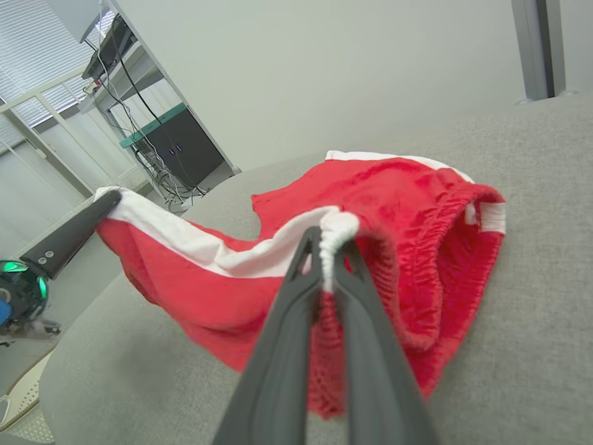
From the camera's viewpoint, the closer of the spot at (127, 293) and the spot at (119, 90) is the spot at (127, 293).
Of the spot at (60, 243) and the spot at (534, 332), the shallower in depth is the spot at (534, 332).
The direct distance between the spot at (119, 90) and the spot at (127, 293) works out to one thousand three hundred fifty-five millimetres.
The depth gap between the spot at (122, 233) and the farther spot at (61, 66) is one thousand nine hundred fifty-nine millimetres.
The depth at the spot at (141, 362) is two hundred ninety millimetres.
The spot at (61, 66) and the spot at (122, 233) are two thousand six hundred ninety-six millimetres apart.
